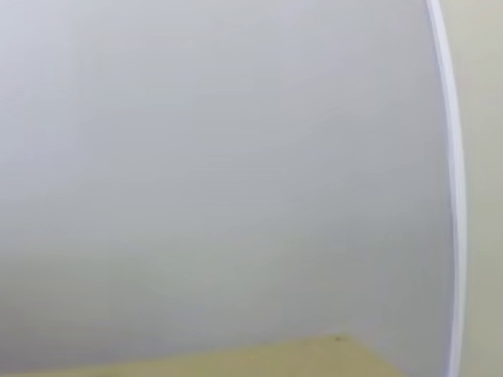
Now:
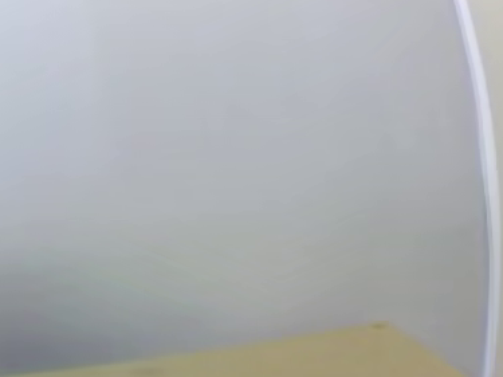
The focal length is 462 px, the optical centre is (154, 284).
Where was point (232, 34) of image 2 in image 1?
[210, 41]
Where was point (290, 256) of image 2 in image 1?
[258, 264]
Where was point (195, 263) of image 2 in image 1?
[164, 268]
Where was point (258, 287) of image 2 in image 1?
[226, 293]
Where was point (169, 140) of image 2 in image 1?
[142, 145]
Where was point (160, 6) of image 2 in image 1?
[139, 10]
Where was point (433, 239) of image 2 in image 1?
[401, 249]
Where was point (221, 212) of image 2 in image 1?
[192, 218]
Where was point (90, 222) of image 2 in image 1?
[60, 224]
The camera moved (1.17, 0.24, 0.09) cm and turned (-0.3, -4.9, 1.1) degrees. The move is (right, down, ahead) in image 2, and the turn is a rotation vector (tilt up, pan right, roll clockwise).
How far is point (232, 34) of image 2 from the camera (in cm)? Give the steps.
Match in image 1: (210, 41)
Lens distortion: too large to triangulate
Estimated depth: about 56.2 cm
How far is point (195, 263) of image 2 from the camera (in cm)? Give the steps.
Match in image 1: (164, 268)
Lens distortion: small
Without the rotation = (164, 268) rotated by (0.3, 4.9, -1.1) degrees = (203, 265)
Parallax in x = 203 - 195 = 8 px, too small to triangulate
Estimated depth: about 63.0 cm
